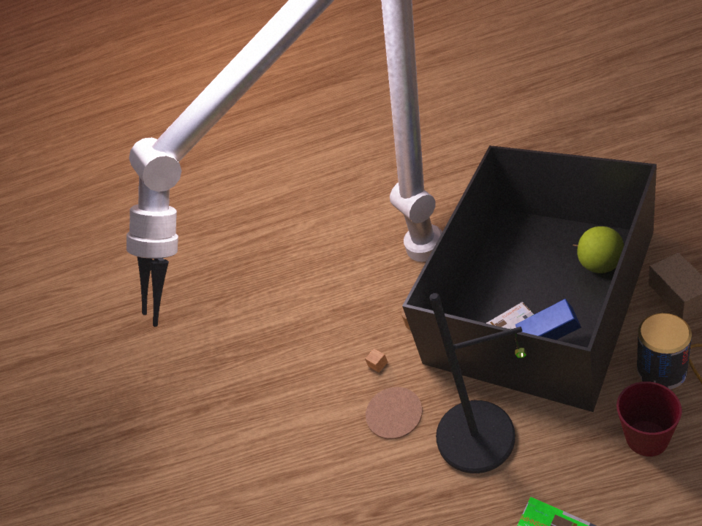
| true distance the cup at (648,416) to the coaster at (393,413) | 40.4cm |
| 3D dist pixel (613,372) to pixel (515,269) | 27.9cm |
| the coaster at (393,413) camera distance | 123.2cm |
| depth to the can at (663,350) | 105.9cm |
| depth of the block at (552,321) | 117.7cm |
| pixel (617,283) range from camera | 110.9cm |
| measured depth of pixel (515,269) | 137.0cm |
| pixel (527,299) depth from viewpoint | 131.7cm |
